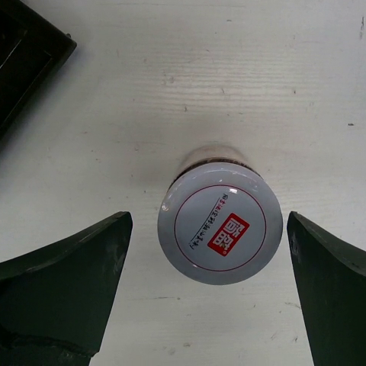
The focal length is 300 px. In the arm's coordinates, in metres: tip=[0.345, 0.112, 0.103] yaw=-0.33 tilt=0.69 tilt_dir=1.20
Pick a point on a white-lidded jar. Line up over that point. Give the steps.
White-lidded jar: pixel (221, 232)
Going straight down, the gripper lands at: (208, 220)
Gap right in the image ≈ 0.007 m
Gap up in the image ≈ -0.004 m
Image right, in the arm's axes = (cos(yaw), sin(yaw)) = (cos(-0.33), sin(-0.33)) = (0.946, -0.324)
Image up, in the arm's axes = (-sin(yaw), cos(yaw)) = (0.324, 0.946)
Move = gap right × image right + gap up × image up = 0.007 × (0.946, -0.324) + (-0.004) × (0.324, 0.946) = (0.005, -0.006) m
Target = tip + move = (0.345, 0.112) + (0.005, -0.006) = (0.350, 0.106) m
Length of the move = √(0.005² + (-0.006)²) = 0.008 m
Already lined up (within 0.02 m)? 0.008 < 0.02, so yes
